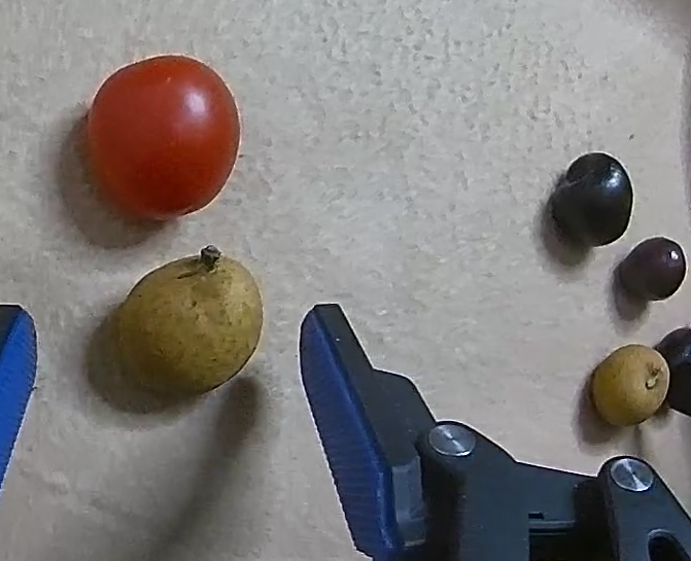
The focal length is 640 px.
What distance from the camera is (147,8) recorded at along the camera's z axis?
13.5 centimetres

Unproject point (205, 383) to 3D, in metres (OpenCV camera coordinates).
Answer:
(-0.026, 0.020, 0.120)

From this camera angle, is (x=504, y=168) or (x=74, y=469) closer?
(x=74, y=469)

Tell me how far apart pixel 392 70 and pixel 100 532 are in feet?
0.444

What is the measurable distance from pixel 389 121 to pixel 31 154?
0.091 meters

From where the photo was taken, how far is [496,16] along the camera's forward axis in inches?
7.49

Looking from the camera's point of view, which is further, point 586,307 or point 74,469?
point 586,307

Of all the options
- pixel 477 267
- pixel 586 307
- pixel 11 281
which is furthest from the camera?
pixel 586 307

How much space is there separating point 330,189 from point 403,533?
0.095 m

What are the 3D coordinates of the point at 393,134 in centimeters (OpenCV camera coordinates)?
(1.3, -3.8, 16.4)

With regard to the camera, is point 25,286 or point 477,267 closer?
point 25,286

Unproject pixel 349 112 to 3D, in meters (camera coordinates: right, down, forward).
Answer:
(0.002, -0.042, 0.159)

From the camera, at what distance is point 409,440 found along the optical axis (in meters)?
0.089

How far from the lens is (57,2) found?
0.124 metres

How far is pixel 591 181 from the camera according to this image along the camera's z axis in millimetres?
177

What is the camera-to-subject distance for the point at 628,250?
0.680 feet

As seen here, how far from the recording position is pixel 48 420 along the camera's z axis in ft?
0.380

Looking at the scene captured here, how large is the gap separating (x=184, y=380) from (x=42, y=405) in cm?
3.0

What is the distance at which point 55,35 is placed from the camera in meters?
0.123

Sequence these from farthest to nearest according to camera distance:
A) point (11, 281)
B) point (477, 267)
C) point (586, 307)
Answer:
1. point (586, 307)
2. point (477, 267)
3. point (11, 281)

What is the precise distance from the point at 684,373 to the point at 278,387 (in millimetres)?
145

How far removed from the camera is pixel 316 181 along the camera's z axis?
5.98 inches

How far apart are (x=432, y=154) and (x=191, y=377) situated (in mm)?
90
